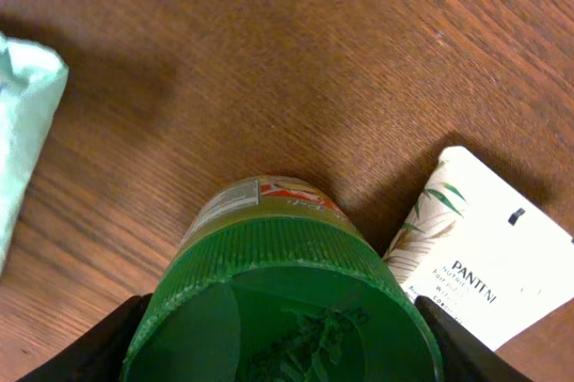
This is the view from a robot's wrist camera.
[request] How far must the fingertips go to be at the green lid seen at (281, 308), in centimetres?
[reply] 1.2 cm
